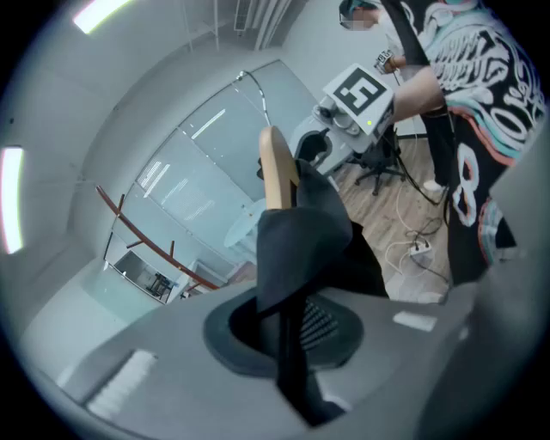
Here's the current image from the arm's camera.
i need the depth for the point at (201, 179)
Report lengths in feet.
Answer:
Its depth is about 5.9 ft.
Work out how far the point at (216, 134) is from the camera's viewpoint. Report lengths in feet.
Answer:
5.5 ft.
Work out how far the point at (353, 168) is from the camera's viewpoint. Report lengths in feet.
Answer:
Its depth is about 6.6 ft.
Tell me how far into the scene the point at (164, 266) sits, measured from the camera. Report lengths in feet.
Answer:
6.2 ft, roughly.
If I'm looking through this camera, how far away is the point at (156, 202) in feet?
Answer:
Estimated at 5.4 ft.
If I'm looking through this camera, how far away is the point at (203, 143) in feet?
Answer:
The depth is 5.5 ft.
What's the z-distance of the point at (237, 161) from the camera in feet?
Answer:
Roughly 6.3 ft from the viewpoint.
